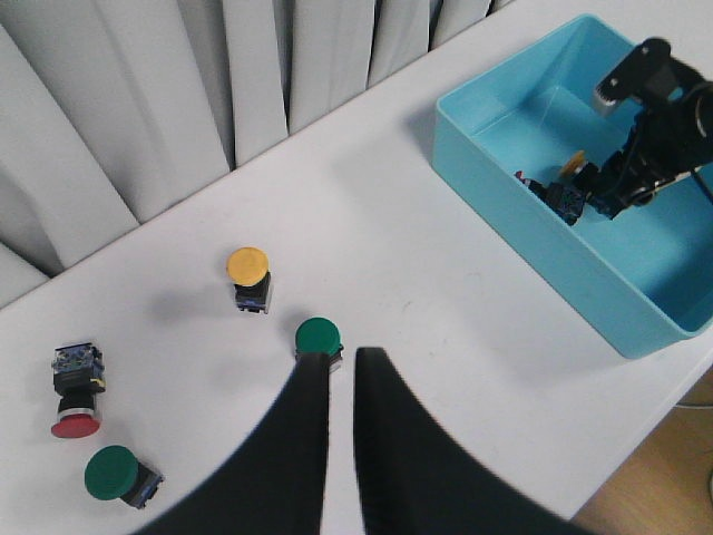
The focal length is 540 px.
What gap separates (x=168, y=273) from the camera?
0.573 meters

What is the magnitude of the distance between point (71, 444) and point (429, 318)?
34.9cm

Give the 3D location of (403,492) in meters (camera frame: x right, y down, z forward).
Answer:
(0.006, 0.030, 0.065)

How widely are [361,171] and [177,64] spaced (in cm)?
24.9

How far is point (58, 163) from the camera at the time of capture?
448 mm

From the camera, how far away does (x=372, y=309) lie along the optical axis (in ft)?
1.838

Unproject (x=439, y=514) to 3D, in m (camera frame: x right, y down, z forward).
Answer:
(0.009, 0.030, 0.061)

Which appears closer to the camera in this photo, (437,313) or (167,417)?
(167,417)

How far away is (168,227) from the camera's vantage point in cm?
59.9

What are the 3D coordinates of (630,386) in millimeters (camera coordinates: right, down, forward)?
(259, 136, 523)

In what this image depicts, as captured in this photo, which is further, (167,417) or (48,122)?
(167,417)

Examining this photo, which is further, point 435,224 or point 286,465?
point 435,224

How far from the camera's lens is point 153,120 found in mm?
488

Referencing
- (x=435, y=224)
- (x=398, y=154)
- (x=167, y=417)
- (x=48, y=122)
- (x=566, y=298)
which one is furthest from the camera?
(x=398, y=154)

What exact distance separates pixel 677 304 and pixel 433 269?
24.6 centimetres

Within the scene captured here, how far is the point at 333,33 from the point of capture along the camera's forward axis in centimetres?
56.2

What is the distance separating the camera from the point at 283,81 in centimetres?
59.5

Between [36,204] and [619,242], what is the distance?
0.570m

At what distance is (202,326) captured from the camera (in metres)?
0.547

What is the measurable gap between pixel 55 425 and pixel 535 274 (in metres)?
0.474

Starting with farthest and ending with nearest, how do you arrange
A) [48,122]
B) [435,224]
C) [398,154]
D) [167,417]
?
1. [398,154]
2. [435,224]
3. [167,417]
4. [48,122]

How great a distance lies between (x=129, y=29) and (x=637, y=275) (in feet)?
1.727

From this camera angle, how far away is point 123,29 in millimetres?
395
